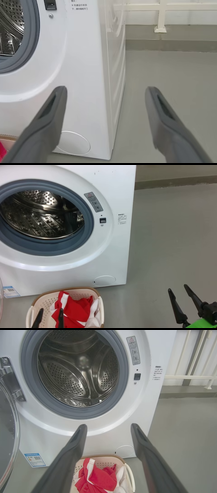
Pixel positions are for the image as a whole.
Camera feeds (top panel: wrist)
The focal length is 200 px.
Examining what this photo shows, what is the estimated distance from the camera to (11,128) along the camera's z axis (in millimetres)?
574

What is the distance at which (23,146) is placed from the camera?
69 mm

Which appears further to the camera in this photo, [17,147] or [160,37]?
[160,37]

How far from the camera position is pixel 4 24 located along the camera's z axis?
793 mm

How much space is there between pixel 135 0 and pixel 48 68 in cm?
97.5

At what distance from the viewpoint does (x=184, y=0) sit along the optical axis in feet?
3.883

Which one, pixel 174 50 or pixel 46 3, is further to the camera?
pixel 174 50

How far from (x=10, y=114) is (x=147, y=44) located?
0.878m

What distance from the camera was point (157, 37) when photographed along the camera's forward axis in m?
1.192

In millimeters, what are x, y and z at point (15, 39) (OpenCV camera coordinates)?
(-373, -167, 770)

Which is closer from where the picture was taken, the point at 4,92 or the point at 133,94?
the point at 4,92

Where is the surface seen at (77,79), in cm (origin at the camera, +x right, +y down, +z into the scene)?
(-6.8, -0.5, 42.8)

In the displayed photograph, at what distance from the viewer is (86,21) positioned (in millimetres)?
353

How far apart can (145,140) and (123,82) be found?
9.97 inches

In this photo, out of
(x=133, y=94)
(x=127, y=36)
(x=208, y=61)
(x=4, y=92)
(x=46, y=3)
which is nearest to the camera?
(x=46, y=3)

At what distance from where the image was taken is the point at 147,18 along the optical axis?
1.297 meters

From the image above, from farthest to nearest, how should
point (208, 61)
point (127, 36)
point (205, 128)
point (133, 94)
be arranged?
point (127, 36), point (208, 61), point (133, 94), point (205, 128)

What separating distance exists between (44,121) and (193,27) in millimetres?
1385

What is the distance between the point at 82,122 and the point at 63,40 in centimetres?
21.4

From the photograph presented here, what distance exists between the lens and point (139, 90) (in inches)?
35.19

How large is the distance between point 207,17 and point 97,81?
3.812 feet

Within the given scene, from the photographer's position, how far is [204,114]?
29.59 inches

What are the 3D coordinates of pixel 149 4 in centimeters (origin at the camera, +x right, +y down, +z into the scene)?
(24.5, -46.2, 119.7)
